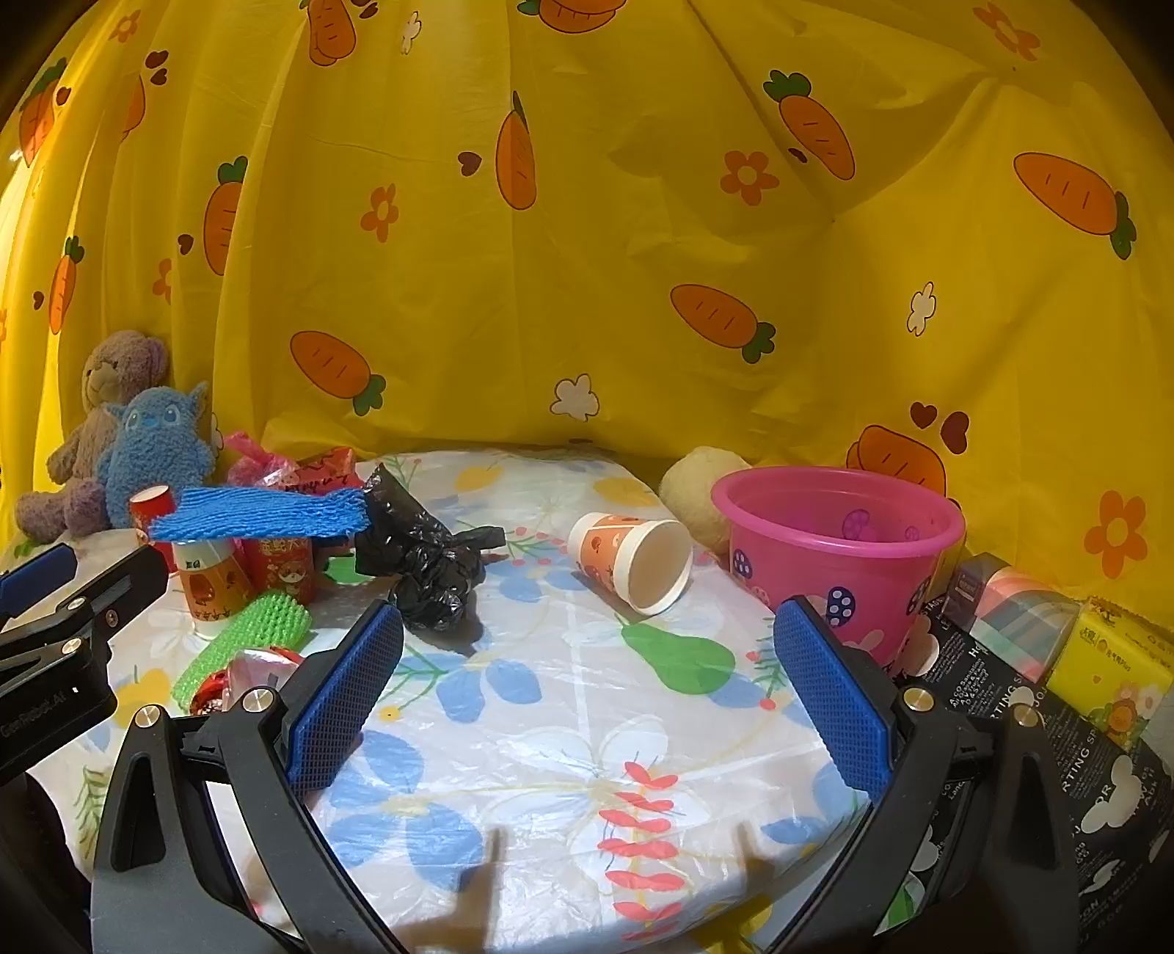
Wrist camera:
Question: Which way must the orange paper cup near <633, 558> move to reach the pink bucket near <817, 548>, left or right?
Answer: Right

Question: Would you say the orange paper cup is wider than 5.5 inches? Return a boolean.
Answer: False

